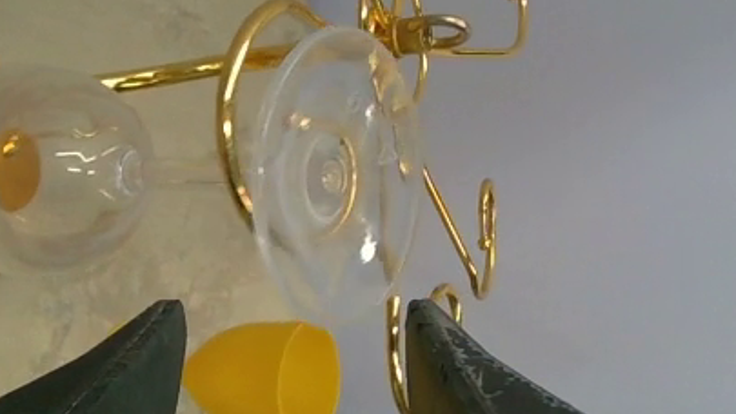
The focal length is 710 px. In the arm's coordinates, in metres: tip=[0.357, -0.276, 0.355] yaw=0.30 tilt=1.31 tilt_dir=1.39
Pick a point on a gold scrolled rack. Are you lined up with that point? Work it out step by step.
Gold scrolled rack: pixel (424, 35)
Going straight down, the gripper lands at: (294, 313)
Gap right in the image ≈ 0.090 m
Gap up in the image ≈ 0.098 m
Image right, in the arm's axes = (cos(yaw), sin(yaw)) = (cos(0.30), sin(0.30)) = (0.955, 0.296)
Image up, in the arm's axes = (-sin(yaw), cos(yaw)) = (-0.296, 0.955)
Move = gap right × image right + gap up × image up = 0.090 × (0.955, 0.296) + 0.098 × (-0.296, 0.955) = (0.057, 0.120) m
Goal = tip + move = (0.357, -0.276) + (0.057, 0.120) = (0.414, -0.156) m
Length of the move = √(0.057² + 0.120²) = 0.133 m
Lined up (within 0.02 m)? 0.133 ≥ 0.02, so no
